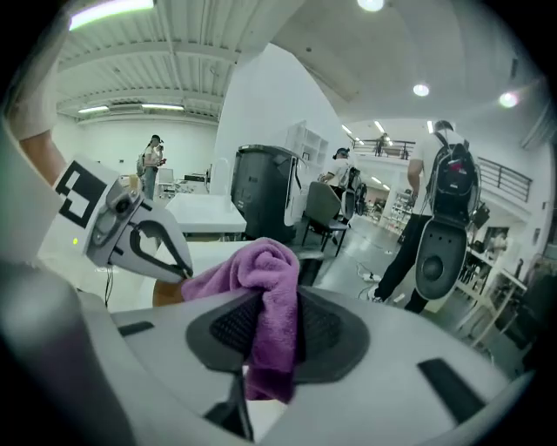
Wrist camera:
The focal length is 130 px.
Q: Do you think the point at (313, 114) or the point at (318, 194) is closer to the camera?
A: The point at (318, 194).
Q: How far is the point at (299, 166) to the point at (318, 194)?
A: 0.35 m.
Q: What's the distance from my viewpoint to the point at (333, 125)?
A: 2.36 m.
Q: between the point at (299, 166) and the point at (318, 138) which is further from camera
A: The point at (318, 138).
